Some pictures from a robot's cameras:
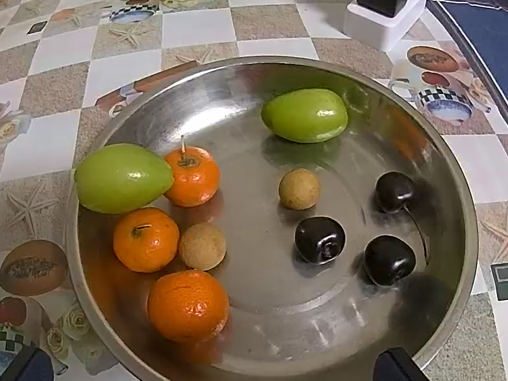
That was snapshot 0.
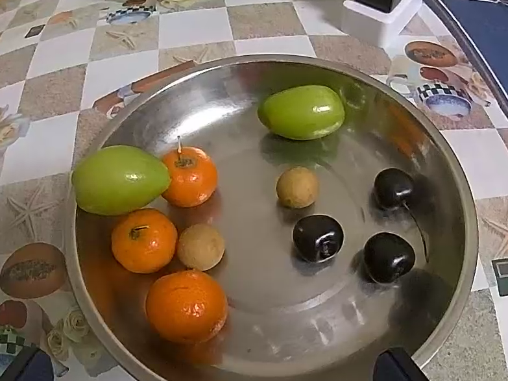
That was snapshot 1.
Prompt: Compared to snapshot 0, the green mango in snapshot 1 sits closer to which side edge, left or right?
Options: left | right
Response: left

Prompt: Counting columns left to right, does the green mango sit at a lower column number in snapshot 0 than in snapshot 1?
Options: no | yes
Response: no

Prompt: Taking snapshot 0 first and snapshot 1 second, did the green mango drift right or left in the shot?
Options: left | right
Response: left

